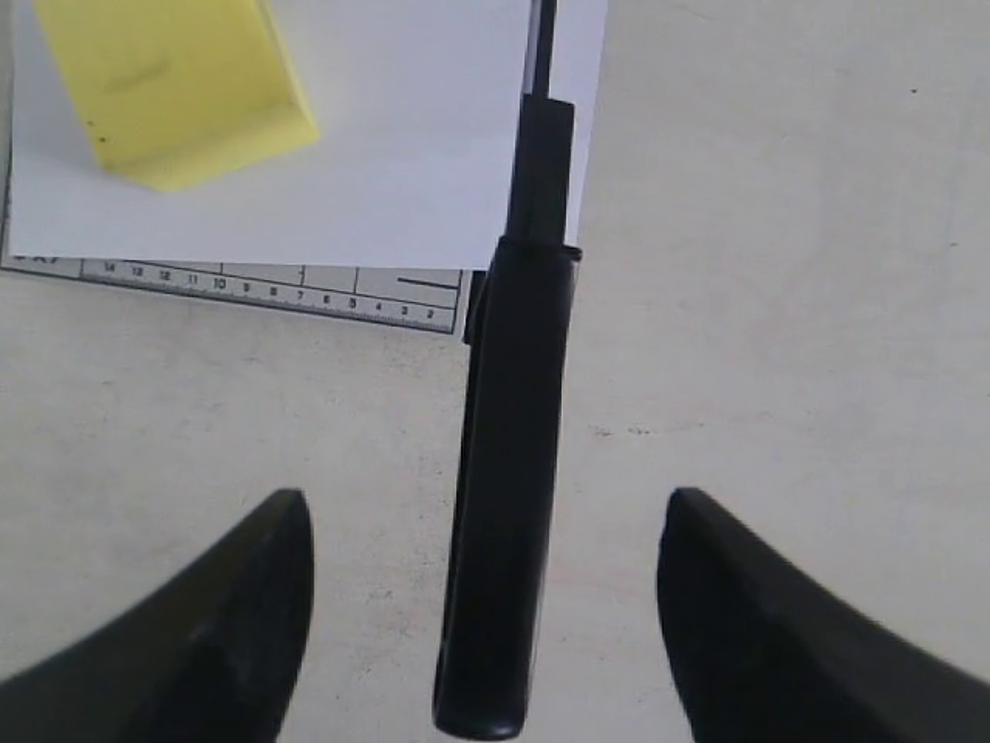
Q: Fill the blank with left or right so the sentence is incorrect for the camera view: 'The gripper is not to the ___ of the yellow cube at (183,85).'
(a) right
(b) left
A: a
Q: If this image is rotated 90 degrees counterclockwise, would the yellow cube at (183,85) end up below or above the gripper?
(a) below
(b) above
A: a
